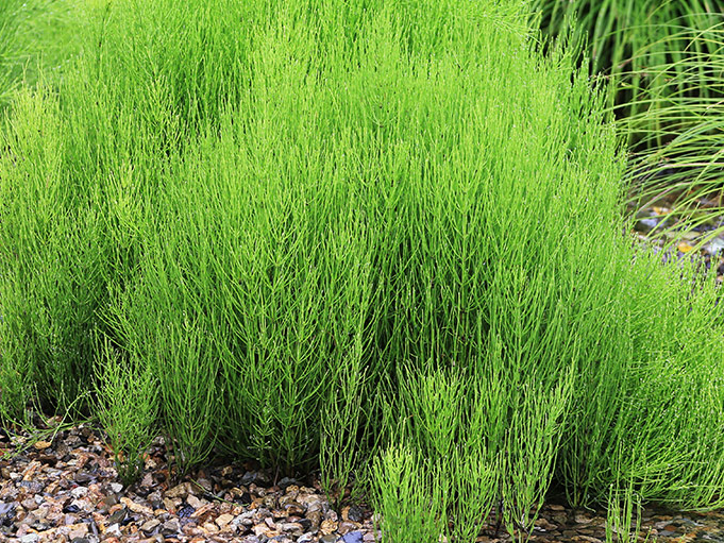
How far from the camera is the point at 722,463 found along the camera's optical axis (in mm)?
3047

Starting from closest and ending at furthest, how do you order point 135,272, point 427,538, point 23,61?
point 427,538 → point 135,272 → point 23,61

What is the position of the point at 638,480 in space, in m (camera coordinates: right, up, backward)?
(0.71, -0.54, -3.09)

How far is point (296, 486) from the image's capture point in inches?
120

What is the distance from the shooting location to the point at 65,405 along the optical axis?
129 inches

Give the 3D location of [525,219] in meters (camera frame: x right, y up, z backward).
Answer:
(0.39, 0.13, -2.82)

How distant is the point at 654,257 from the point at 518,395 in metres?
0.64

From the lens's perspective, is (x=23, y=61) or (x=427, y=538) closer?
(x=427, y=538)

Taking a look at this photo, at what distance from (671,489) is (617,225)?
2.31 feet

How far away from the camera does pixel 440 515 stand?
279 centimetres

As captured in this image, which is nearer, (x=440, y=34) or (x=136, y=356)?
(x=136, y=356)

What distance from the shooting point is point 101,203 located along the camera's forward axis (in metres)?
3.16

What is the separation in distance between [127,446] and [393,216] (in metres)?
0.89

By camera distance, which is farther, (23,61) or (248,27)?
(23,61)

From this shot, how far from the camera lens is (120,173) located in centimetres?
311

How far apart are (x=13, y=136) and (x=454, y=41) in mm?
1504

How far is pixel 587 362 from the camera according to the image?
294 cm

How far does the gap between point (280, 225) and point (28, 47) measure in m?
2.43

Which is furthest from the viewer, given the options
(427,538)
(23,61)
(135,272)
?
(23,61)

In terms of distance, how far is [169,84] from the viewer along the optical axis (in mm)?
3351

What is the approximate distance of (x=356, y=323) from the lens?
286 centimetres

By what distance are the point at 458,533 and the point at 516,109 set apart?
3.50 ft

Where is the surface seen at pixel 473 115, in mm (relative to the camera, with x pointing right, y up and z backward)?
(280, 393, -2948)
